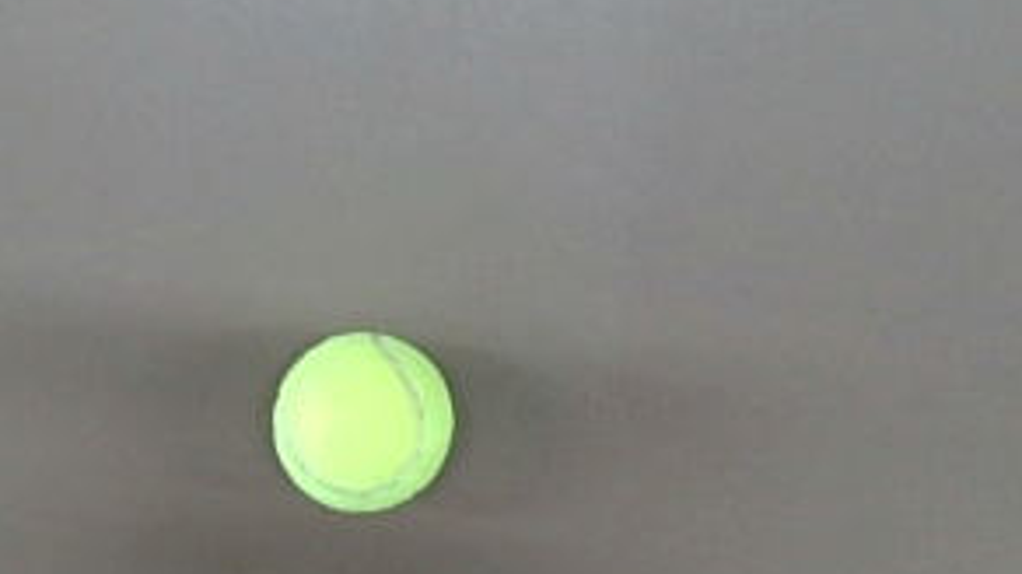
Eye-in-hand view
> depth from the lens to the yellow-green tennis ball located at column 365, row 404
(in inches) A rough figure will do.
19
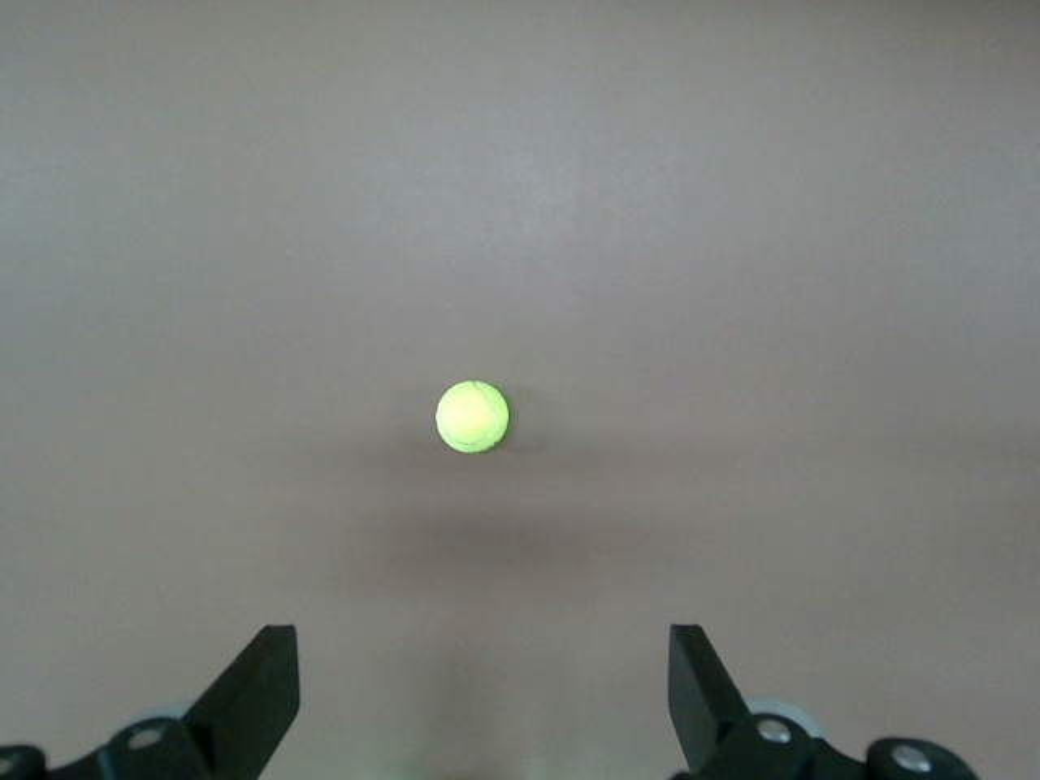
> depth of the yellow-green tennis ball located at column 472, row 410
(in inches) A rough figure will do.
22
